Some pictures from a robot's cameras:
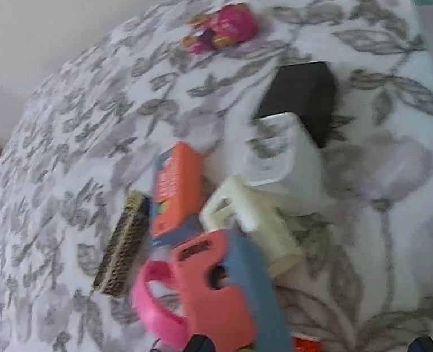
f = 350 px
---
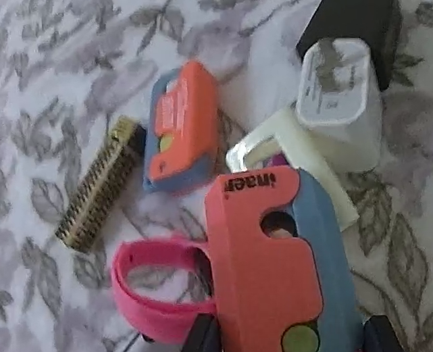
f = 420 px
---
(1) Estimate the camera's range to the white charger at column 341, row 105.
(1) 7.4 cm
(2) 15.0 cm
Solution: 2
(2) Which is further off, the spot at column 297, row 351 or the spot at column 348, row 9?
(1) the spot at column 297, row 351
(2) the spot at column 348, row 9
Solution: 2
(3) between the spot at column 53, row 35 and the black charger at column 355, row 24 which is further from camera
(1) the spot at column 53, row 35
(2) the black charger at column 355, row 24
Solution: 1
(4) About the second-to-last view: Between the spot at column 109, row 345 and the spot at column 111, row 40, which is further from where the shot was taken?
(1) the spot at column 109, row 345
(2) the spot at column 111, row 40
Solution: 2
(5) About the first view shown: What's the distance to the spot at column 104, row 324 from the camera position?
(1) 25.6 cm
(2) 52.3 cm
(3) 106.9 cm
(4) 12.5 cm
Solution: 1
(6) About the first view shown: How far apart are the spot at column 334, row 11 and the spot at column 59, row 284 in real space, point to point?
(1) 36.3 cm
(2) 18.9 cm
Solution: 1
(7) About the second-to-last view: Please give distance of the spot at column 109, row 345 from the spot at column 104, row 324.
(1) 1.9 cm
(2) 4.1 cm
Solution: 1
